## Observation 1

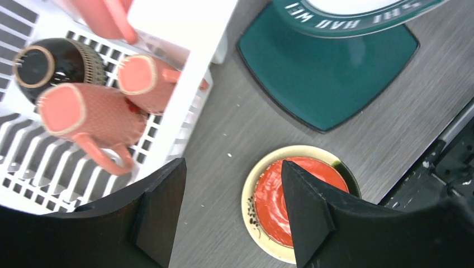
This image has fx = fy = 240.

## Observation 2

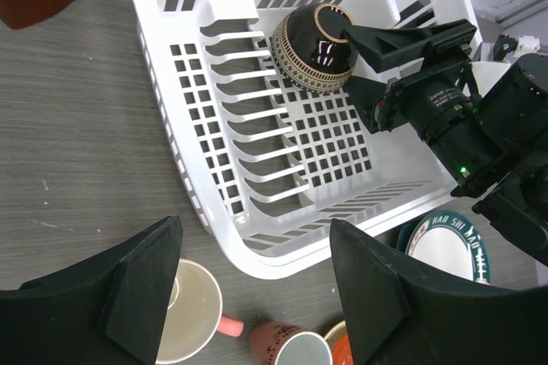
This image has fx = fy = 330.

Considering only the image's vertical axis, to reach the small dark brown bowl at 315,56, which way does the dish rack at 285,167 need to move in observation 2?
up
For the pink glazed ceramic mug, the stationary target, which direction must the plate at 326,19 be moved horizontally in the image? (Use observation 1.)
left
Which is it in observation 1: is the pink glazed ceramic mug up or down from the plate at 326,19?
down
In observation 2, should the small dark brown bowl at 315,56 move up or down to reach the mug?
down
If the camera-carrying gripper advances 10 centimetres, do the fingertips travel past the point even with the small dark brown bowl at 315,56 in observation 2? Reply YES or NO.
NO
